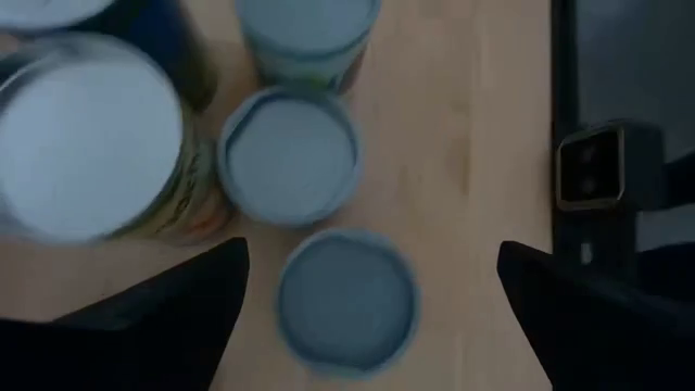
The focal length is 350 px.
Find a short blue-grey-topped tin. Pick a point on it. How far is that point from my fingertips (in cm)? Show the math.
Where the fingertips would meet: at (382, 260), depth ~ 11.0 cm
Short blue-grey-topped tin: at (307, 34), depth ~ 14.7 cm
Ahead = object depth - fingertip depth = 14.7 - 11.0 = 3.7 cm
Right of the fingertips ~ -2.8 cm
Down from the fingertips ~ -8.8 cm
Distance = sqrt(ahead**2 + right**2 + down**2) = sqrt(3.7**2 + (-2.8)**2 + (-8.8)**2) = 9.9 cm
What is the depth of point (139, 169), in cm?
11.7
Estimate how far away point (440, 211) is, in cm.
21.9
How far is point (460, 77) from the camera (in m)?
0.23
